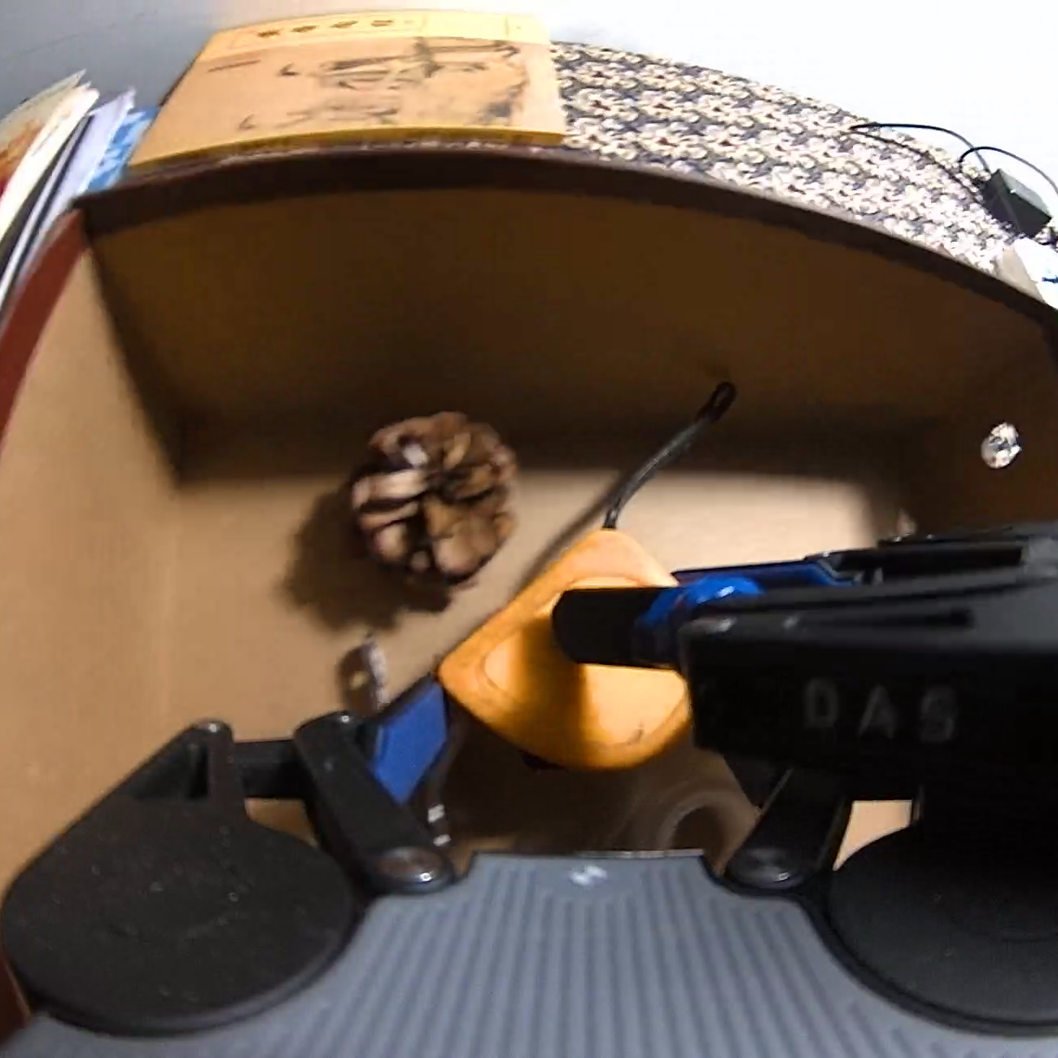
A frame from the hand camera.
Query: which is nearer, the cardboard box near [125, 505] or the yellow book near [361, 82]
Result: cardboard box
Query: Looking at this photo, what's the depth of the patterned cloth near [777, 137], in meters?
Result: 0.345
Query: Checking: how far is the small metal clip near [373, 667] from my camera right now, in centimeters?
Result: 16.9
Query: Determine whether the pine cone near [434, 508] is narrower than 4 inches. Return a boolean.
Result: True
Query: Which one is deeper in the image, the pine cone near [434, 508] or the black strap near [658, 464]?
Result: black strap
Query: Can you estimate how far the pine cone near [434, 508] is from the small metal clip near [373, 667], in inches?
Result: 2.1
